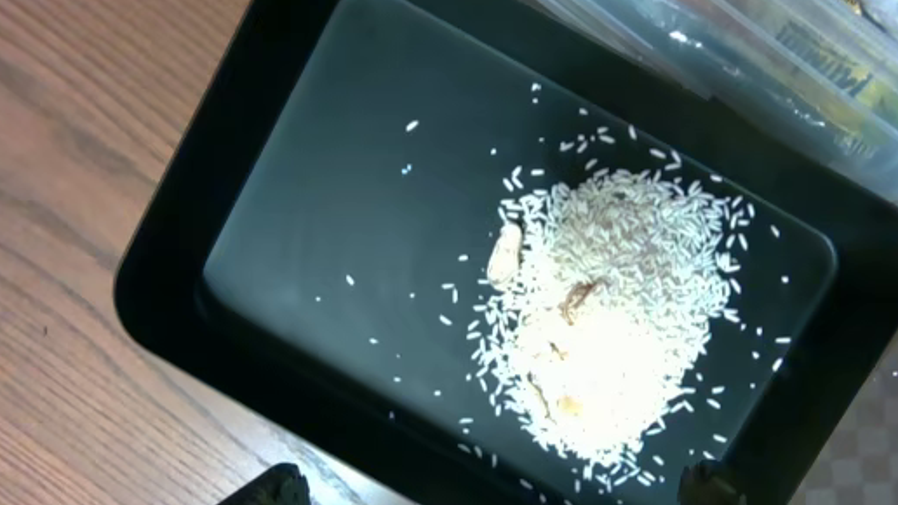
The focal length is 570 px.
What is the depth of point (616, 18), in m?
0.23
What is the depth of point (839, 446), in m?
0.25
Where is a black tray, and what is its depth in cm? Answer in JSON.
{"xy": [336, 218], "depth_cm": 25.3}
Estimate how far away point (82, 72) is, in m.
0.26
